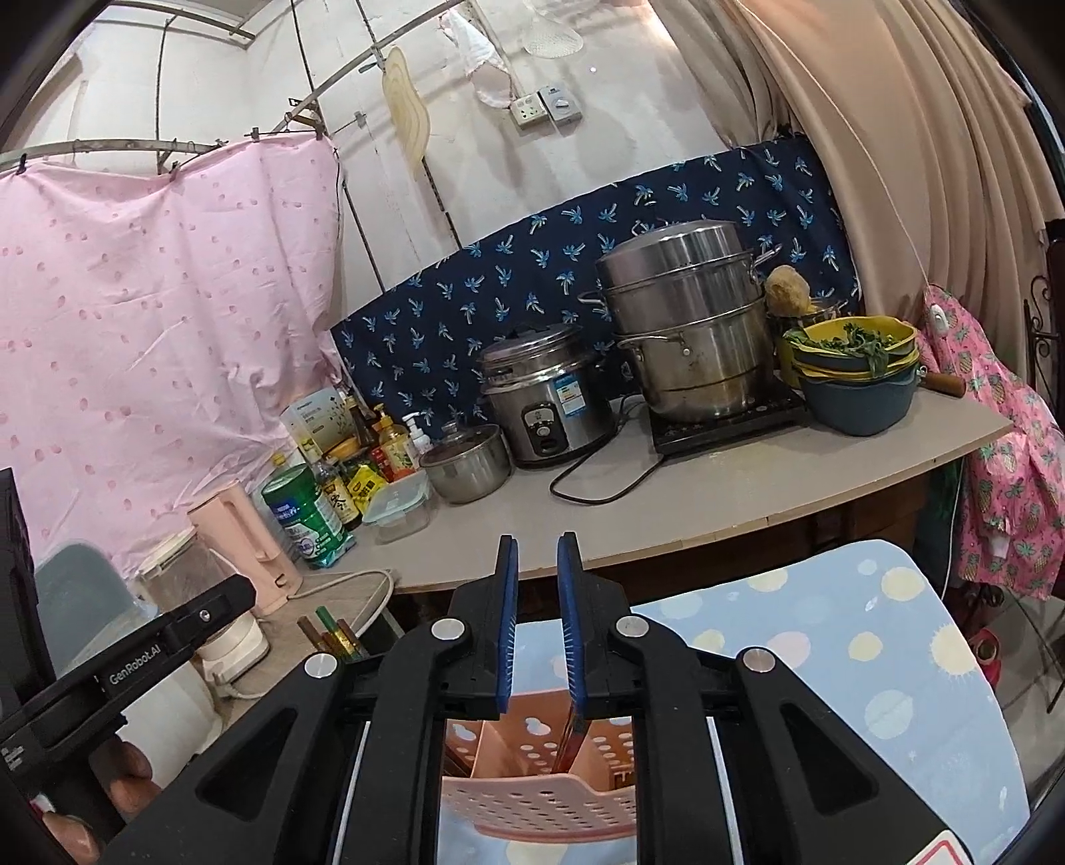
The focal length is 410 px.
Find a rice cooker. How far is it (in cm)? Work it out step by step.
Pixel: (552, 412)
Edges: (524, 333), (571, 458)
Size in pixels = √((571 - 524)² + (458 - 333)²) = 134 px
Actual size ≈ 26.3 cm
Depth = focal length · actual size / size in pixels = 410 · 26.3 / 134 = 80.5 cm
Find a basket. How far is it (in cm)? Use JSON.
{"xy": [512, 797], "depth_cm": 17.9}
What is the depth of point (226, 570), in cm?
53.0
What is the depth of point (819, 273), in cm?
70.9
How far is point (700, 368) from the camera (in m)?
0.606
